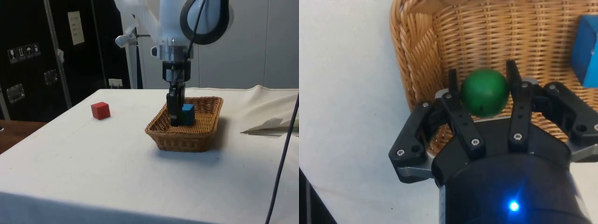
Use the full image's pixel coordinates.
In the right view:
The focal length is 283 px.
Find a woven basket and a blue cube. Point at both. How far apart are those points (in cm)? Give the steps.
Woven basket: at (416, 51), depth ≈ 26.0 cm
Blue cube: at (586, 51), depth ≈ 25.1 cm
Difference in the image plane ≈ 15.0 cm
Depth difference = 26.0 − 25.1 = 0.9 cm
Straight-line distance = √(difference in the image plane² + depth difference²) = √(15.0² + 0.9²) = 15.0 cm
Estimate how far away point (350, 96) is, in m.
0.362
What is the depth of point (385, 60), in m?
0.326
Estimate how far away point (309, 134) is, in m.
0.409
